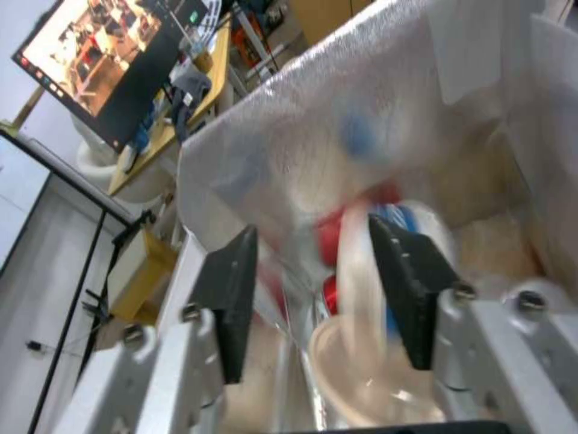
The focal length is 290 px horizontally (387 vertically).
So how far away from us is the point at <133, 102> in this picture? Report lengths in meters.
About 1.12 meters.
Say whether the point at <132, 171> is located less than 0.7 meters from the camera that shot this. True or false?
False.
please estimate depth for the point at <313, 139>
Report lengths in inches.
About 11 inches.
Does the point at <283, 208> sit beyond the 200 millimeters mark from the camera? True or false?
True.
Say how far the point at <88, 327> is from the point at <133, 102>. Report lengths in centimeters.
It's about 178 centimeters.
